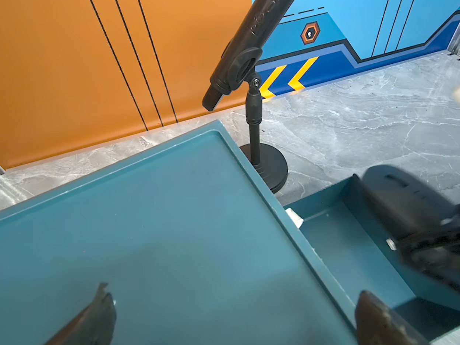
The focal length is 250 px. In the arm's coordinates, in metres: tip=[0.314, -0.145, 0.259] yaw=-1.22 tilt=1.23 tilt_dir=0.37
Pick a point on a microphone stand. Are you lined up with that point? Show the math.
Microphone stand: pixel (265, 157)
Where the gripper would land, going straight down: (241, 324)
Error right in the picture ≈ 0.038 m
Error up in the picture ≈ 0.294 m
Picture right, in the arm's axes = (cos(yaw), sin(yaw)) = (cos(-1.22), sin(-1.22)) = (0.344, -0.939)
Picture up, in the arm's axes = (-sin(yaw), cos(yaw)) = (0.939, 0.344)
Move = error right · picture right + error up · picture up = 0.038 · (0.344, -0.939) + 0.294 · (0.939, 0.344) = (0.289, 0.065) m
Goal = tip + move = (0.314, -0.145) + (0.289, 0.065) = (0.603, -0.080) m
Length of the move = √(0.289² + 0.065²) = 0.296 m
Lined up (within 0.02 m)? 0.296 ≥ 0.02, so no
